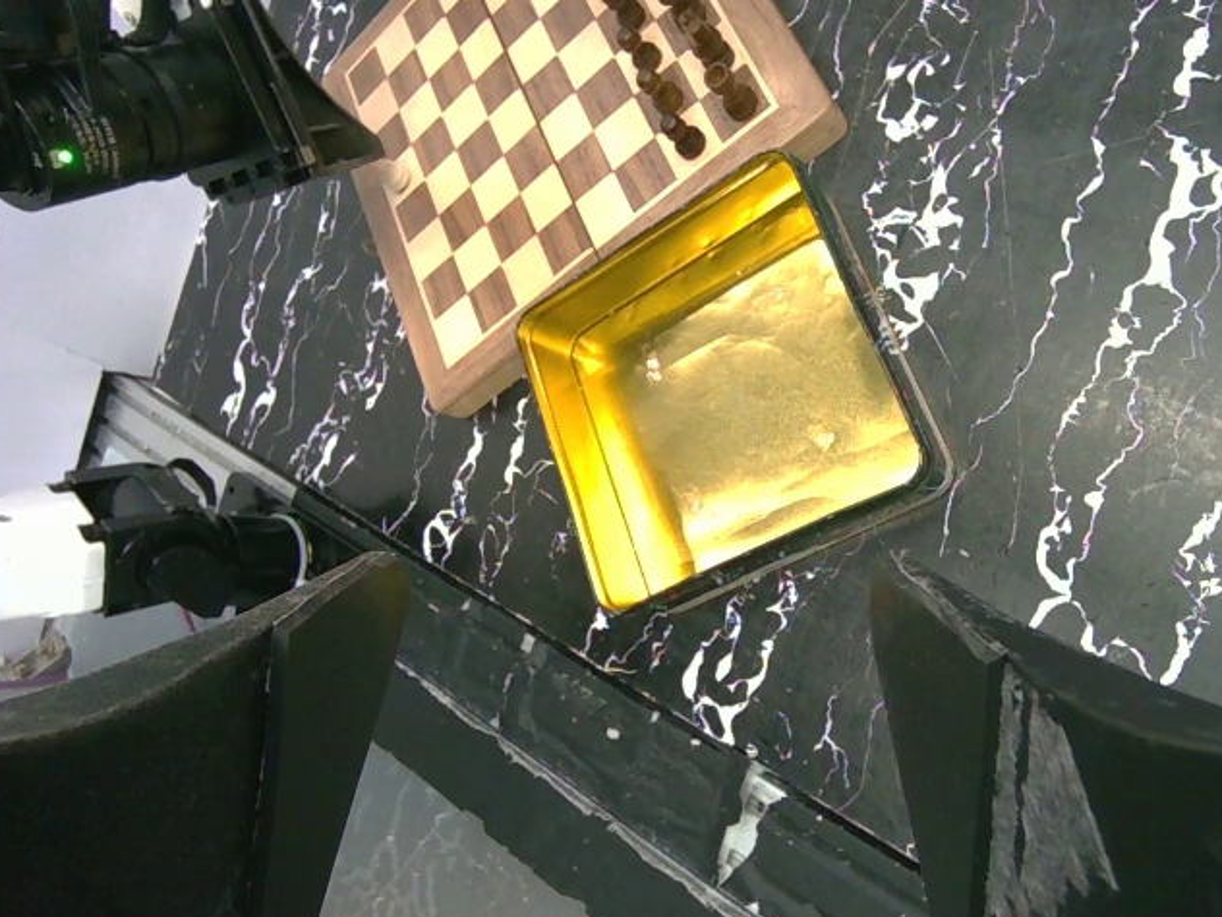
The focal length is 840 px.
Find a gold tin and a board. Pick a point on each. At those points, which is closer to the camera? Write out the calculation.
Gold tin: pixel (743, 436), depth: about 43.1 cm
Board: pixel (526, 173), depth: about 49.0 cm
Compare the depths: 43.1 < 49.0
Closer to the camera: gold tin
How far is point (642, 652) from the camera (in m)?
0.450
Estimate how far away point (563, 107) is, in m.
0.481
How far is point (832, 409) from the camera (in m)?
0.407
